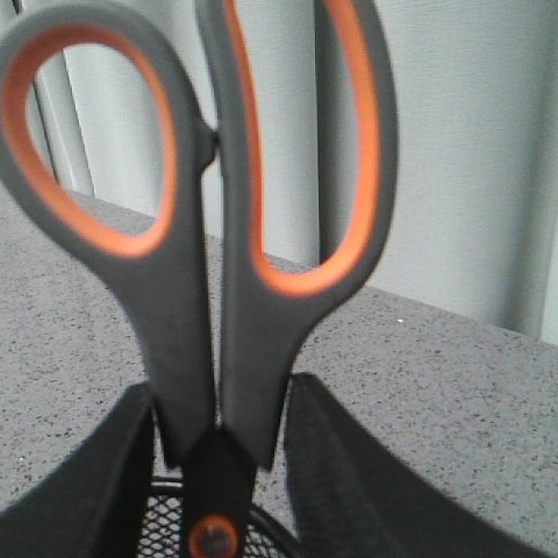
### Q: in the end effector's frame, how should the end effector translate to align with the orange pivot at 215,537?
Left 0.3 centimetres; down 1.7 centimetres.

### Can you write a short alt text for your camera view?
Grey and orange scissors stand handles-up between dark gripper fingers, above a speckled grey surface.

### Looking through the gripper camera, what's the vertical distance between the gripper's aim line and the scissors at 199,266?
Up 3.8 centimetres.

### Give me the side offset to the scissors at 199,266, measured from the fingertips.
Left 0.5 centimetres.

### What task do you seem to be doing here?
Handling scissors at a mesh container

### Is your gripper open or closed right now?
It is partly open, with a gap between its two dark fingers.

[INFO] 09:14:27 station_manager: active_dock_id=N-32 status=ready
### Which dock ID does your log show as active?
The active dock ID is N-32.

